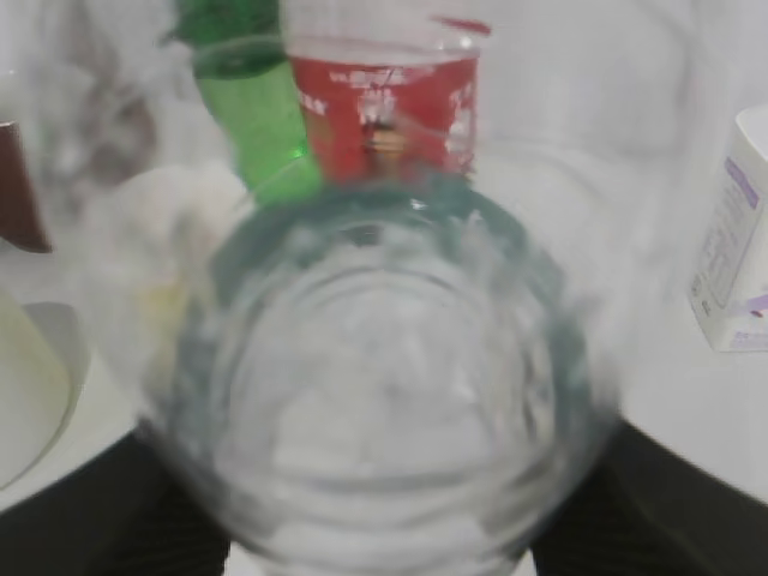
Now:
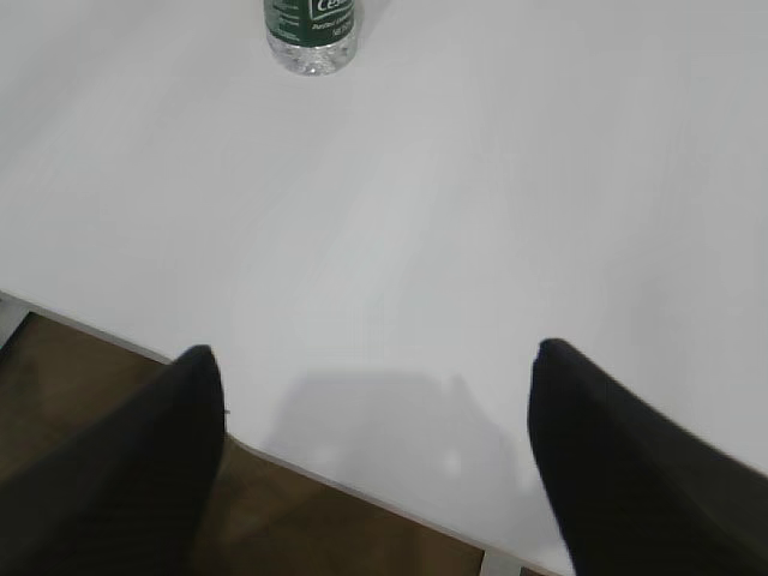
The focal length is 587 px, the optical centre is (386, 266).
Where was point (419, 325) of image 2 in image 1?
out of view
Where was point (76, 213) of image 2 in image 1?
out of view
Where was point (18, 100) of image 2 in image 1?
out of view
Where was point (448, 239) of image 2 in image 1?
out of view
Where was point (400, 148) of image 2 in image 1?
out of view
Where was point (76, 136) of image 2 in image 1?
out of view
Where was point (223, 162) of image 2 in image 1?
out of view
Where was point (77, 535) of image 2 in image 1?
on the gripper
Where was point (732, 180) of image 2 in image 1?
out of view
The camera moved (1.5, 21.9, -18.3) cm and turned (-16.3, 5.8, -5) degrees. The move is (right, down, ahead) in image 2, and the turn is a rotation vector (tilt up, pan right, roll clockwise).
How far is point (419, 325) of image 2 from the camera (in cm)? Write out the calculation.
In image 1: out of view, so can't triangulate
Depth ≈ 29.9 cm
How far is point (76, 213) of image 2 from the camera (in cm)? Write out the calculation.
In image 1: out of view, so can't triangulate
Depth ≈ 32.5 cm
